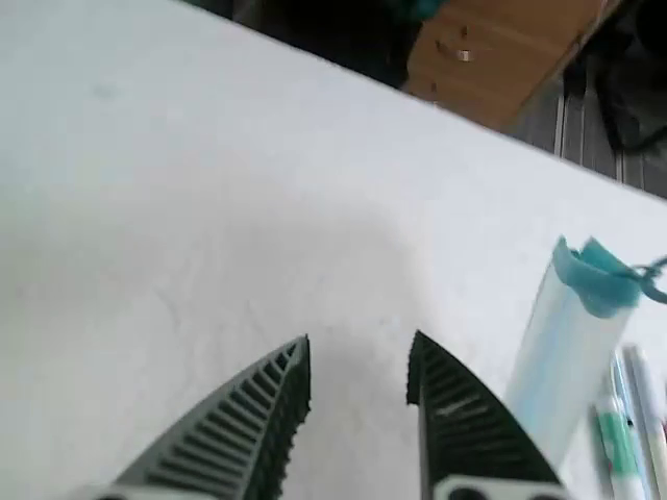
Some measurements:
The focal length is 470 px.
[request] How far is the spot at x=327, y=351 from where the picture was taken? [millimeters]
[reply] 326 millimeters
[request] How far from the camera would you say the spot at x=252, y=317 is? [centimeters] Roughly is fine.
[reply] 32 centimeters
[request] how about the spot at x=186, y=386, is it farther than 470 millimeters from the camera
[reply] no
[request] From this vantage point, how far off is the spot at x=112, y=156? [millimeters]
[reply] 331 millimeters
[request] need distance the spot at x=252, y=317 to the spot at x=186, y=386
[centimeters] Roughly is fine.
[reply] 6 centimeters
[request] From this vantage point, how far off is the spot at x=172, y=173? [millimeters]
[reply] 337 millimeters
